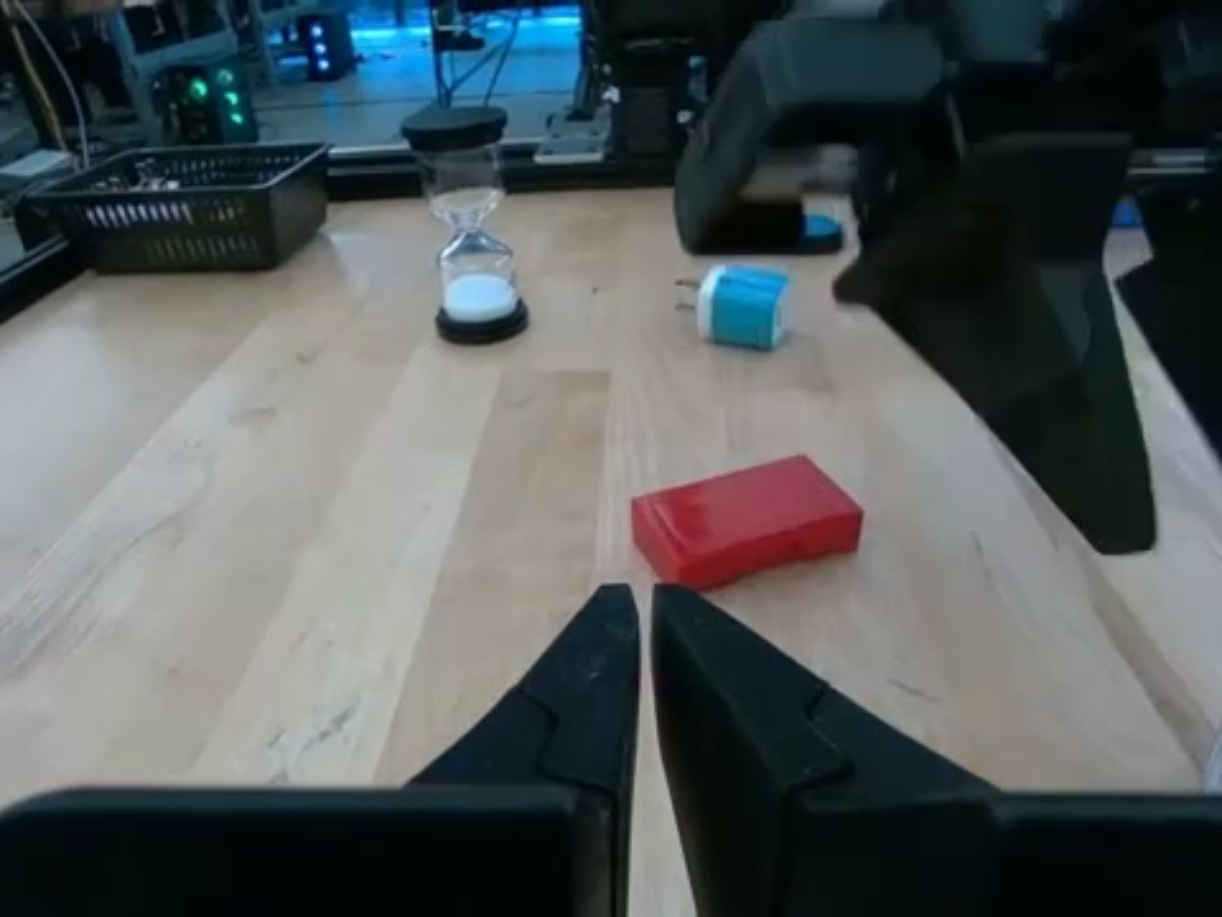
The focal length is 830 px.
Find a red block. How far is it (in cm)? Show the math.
Position in the image: (765, 518)
Edges: (642, 550), (849, 497)
Size in the image = √((849 - 642)² + (550 - 497)²) = 214 px
Physical size ≈ 6.4 cm
Distance = focal length · physical size / size in the image = 830 · 6.4 / 214 = 24.8 cm
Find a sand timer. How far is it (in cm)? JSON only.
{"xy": [454, 136], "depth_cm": 34.7}
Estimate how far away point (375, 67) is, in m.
4.881
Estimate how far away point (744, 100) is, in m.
0.141
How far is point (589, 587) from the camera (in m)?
0.246
